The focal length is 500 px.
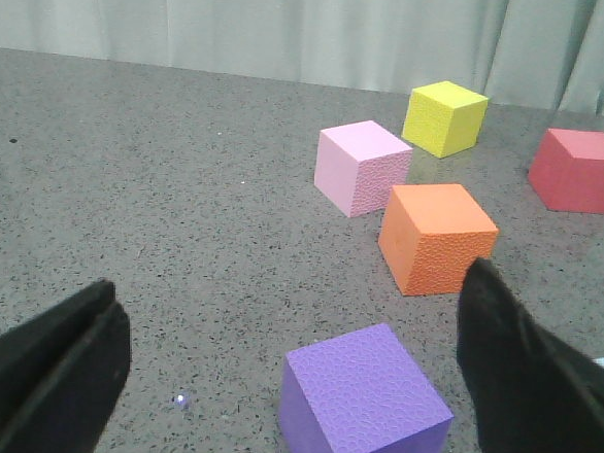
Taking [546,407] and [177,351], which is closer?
[546,407]

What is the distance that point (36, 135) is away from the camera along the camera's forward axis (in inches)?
20.34

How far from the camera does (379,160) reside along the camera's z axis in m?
0.427

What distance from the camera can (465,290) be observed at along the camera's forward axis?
0.104m

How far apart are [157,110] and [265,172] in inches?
7.07

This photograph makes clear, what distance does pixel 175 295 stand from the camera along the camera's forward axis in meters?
0.357

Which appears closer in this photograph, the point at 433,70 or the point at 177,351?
the point at 177,351

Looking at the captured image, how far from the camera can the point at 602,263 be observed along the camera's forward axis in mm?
433

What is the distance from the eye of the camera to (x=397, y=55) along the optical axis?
680 millimetres

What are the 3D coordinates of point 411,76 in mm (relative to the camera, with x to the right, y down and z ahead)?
(153, -208, 697)

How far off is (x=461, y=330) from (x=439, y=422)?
145 millimetres

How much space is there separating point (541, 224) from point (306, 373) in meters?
0.324

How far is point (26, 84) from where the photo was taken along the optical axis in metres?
0.611

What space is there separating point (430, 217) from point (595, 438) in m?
0.297

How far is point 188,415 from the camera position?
28.6 centimetres

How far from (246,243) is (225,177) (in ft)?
0.338

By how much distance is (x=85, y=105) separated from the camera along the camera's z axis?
58.3cm

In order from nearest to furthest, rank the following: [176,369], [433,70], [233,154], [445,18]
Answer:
[176,369] < [233,154] < [445,18] < [433,70]

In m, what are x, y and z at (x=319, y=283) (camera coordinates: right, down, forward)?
(0.013, 0.043, 0.380)

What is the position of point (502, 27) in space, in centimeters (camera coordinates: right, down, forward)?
(25.9, -25.8, 64.9)

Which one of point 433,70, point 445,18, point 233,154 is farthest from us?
point 433,70

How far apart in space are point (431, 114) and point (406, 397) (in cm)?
38.1

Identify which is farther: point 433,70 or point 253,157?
point 433,70
